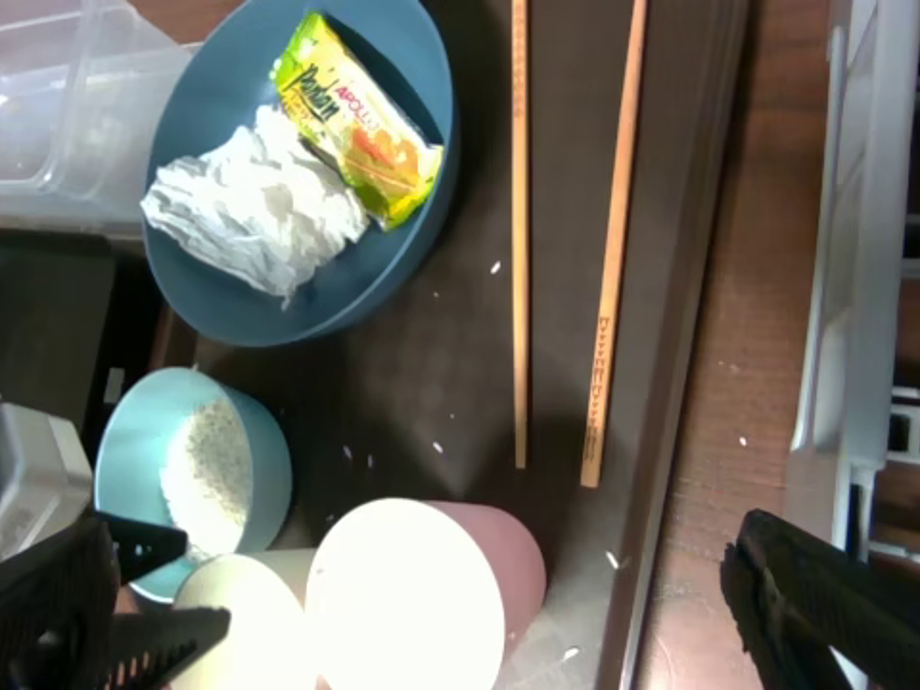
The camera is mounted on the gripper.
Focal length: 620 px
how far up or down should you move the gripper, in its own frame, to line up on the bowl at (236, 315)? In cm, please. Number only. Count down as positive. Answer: 5.8
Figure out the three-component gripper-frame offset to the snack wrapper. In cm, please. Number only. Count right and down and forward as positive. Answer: -2.9, -3.5, 27.1
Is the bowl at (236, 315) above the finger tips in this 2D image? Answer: Yes.
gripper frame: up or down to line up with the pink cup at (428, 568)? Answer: down
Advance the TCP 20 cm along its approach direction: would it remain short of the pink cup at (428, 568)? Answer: No.
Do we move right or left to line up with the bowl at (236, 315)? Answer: left
